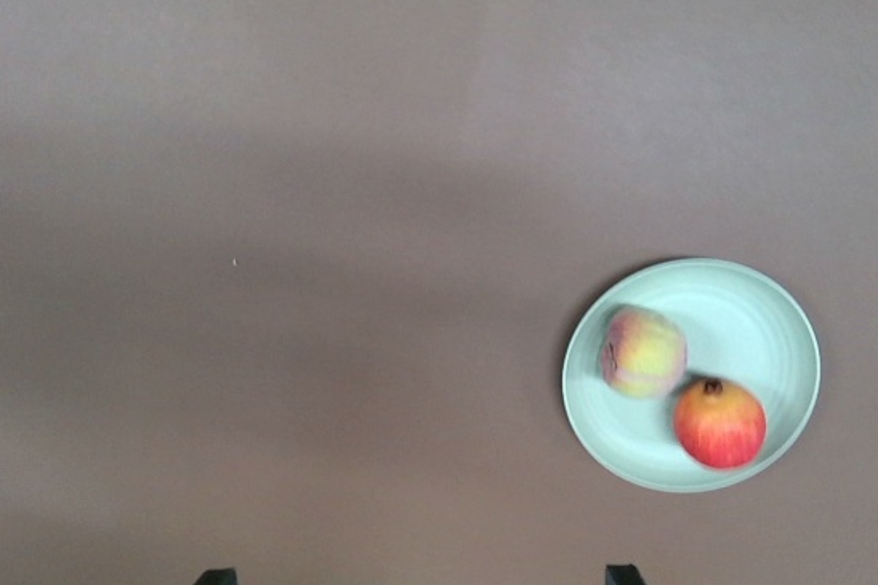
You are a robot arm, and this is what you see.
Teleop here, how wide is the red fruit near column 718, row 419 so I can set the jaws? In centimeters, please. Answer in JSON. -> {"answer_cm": 7.6}
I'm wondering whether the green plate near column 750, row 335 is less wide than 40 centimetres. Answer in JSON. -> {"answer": true}
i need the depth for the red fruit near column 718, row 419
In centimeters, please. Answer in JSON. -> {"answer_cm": 53.4}
